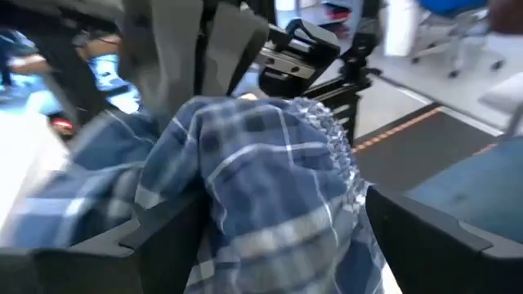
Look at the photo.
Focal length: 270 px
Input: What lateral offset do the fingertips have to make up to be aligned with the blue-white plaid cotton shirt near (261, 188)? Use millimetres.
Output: 11 mm to the left.
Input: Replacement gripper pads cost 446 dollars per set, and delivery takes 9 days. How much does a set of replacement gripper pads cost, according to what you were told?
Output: 446 dollars per set
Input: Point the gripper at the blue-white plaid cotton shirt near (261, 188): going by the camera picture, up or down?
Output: Up.
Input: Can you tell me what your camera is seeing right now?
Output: I see a crumpled blue and white plaid cloth close up, with black gripper parts around it and a blurry room with chairs on wheels behind.
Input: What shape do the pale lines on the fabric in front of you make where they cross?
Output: They cross to form rough squares and rectangles.
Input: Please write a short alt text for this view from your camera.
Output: Blurry close-up of plaid fabric among black robotic gripper parts.
